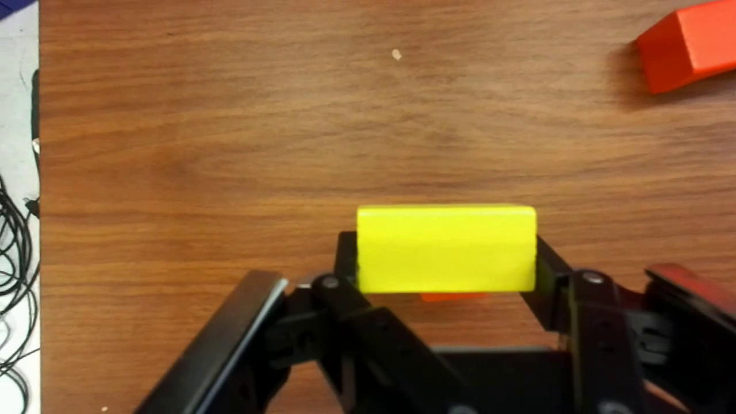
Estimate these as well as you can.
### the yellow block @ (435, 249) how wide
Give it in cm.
3.0

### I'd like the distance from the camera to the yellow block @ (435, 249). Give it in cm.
14.2

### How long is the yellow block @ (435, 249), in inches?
2.4

